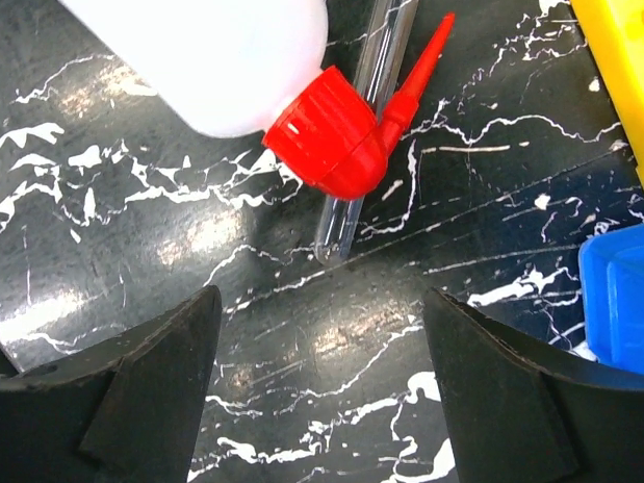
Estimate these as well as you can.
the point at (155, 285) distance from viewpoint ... 187 mm
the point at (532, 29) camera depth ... 154 mm
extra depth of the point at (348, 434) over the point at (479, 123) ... 43 mm
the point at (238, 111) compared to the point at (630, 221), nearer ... the point at (238, 111)
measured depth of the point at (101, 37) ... 124 mm
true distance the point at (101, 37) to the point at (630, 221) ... 215 mm
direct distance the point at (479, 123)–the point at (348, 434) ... 161 mm
